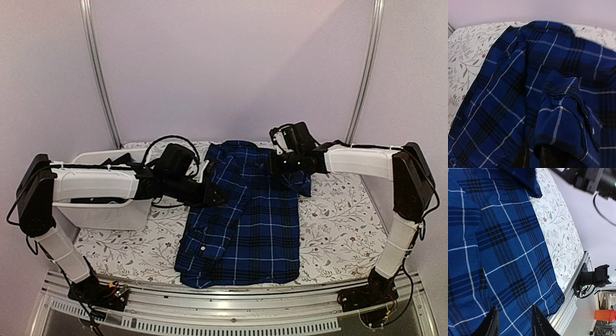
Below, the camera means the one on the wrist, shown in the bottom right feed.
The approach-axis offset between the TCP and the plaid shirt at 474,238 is 5 in.
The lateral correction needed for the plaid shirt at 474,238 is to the left.
